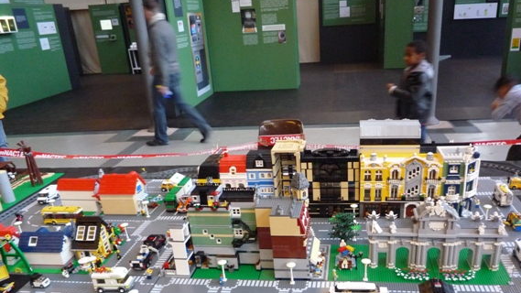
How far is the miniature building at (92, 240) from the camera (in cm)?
179.0
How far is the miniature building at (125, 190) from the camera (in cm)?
218.5
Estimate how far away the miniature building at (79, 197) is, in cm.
225.2
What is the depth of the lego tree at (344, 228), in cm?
172.2
